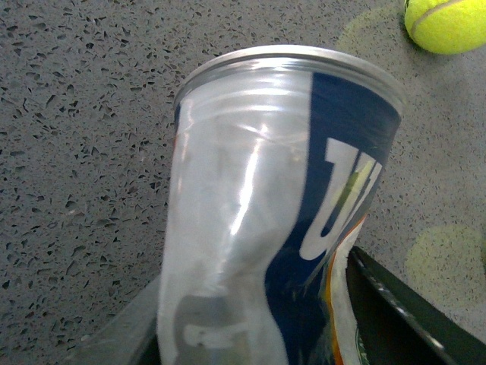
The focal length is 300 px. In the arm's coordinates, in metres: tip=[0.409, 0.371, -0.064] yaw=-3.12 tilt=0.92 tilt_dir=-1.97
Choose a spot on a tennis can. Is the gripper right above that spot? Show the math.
Tennis can: at (266, 214)
Where the gripper would land: (266, 254)
Gap right in the picture ≈ -0.019 m
Gap up in the picture ≈ 0.006 m
Picture right, in the arm's axes = (cos(yaw), sin(yaw)) = (cos(-3.12), sin(-3.12)) = (-1.000, -0.022)
Picture up, in the arm's axes = (-sin(yaw), cos(yaw)) = (0.022, -1.000)
Move = gap right × picture right + gap up × picture up = -0.019 × (-1.000, -0.022) + 0.006 × (0.022, -1.000) = (0.019, -0.006) m
Goal = tip + move = (0.409, 0.371) + (0.019, -0.006) = (0.428, 0.365) m
Length of the move = √(0.019² + (-0.006)²) = 0.01992 m
Lined up (within 0.02 m)? 0.01992 < 0.02, so yes
